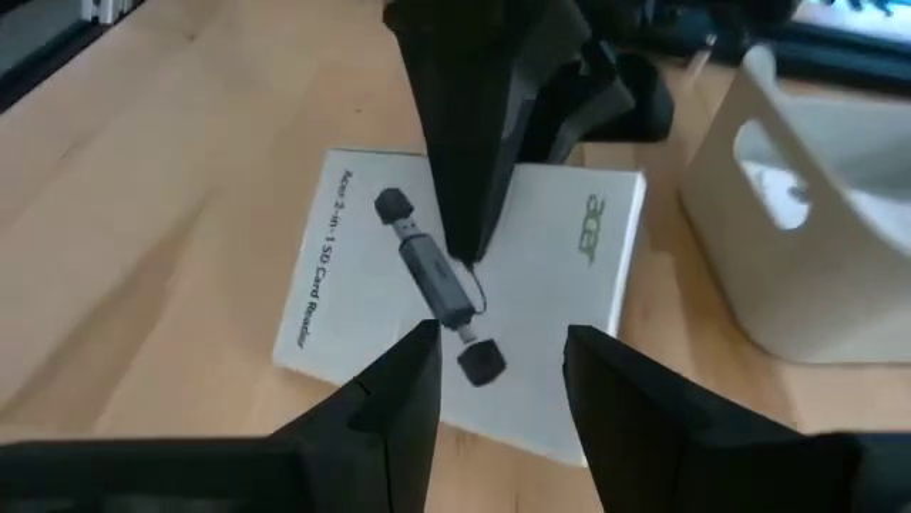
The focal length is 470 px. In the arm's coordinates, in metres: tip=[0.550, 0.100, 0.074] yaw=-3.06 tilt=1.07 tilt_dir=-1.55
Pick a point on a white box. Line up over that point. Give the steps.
White box: pixel (551, 270)
Going straight down, the gripper lands at: (492, 385)
Gap right in the picture ≈ 0.015 m
Gap up in the picture ≈ 0.024 m
Picture right, in the arm's axes = (cos(yaw), sin(yaw)) = (cos(-3.06), sin(-3.06)) = (-0.997, -0.082)
Picture up, in the arm's axes = (-sin(yaw), cos(yaw)) = (0.082, -0.997)
Move = gap right × picture right + gap up × picture up = 0.015 × (-0.997, -0.082) + 0.024 × (0.082, -0.997) = (-0.013, -0.025) m
Goal = tip + move = (0.550, 0.100) + (-0.013, -0.025) = (0.537, 0.075) m
Length of the move = √((-0.013)² + (-0.025)²) = 0.028 m
Already lined up (within 0.02 m)? 0.028 ≥ 0.02, so no
